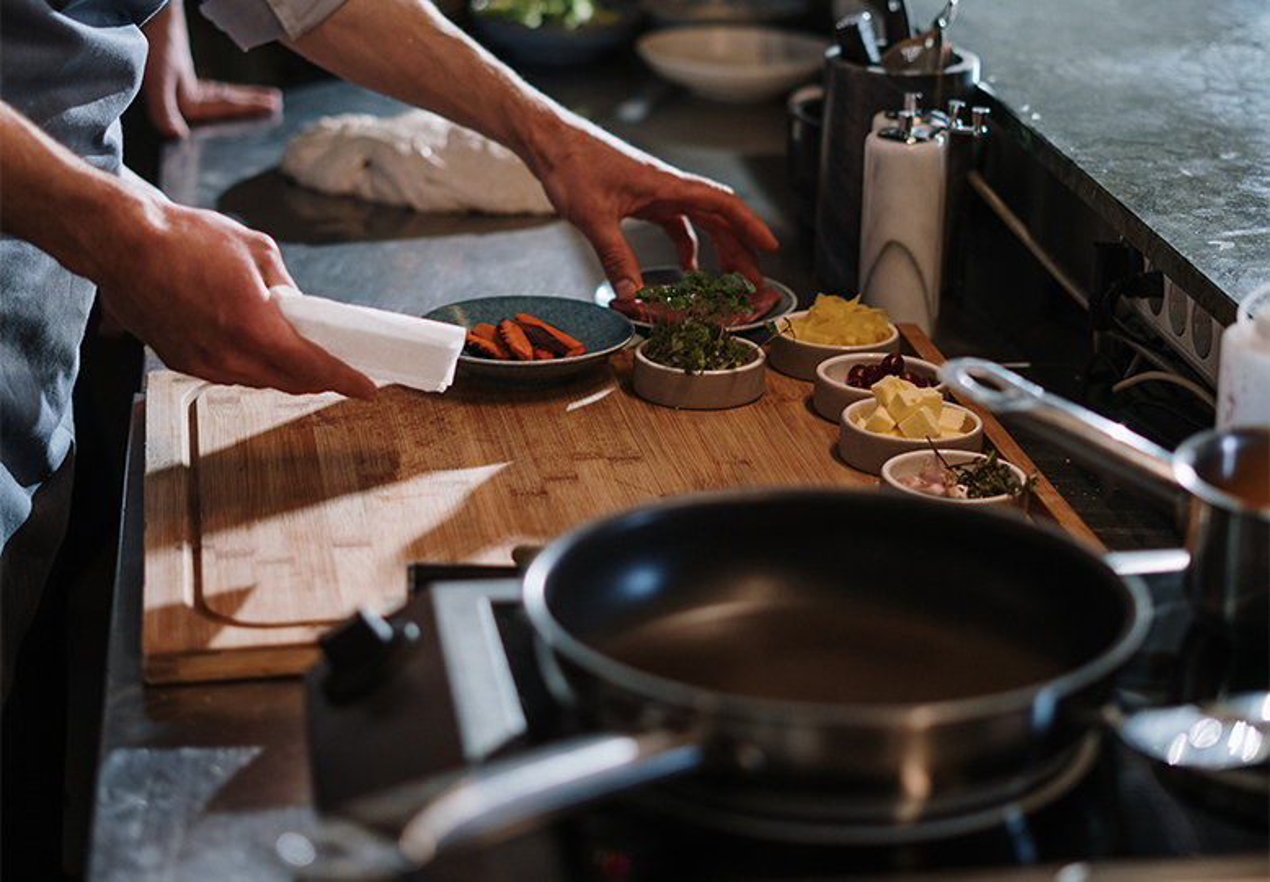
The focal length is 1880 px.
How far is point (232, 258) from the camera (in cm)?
118.0
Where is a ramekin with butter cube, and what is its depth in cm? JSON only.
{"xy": [903, 425], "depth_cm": 127.2}
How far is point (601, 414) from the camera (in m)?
1.370
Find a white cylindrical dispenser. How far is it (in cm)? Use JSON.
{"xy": [903, 221], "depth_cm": 152.5}
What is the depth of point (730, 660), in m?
1.004
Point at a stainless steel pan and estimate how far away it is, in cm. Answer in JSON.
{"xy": [805, 660], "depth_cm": 100.2}
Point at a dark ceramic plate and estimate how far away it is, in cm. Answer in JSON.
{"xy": [557, 316], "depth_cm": 148.5}
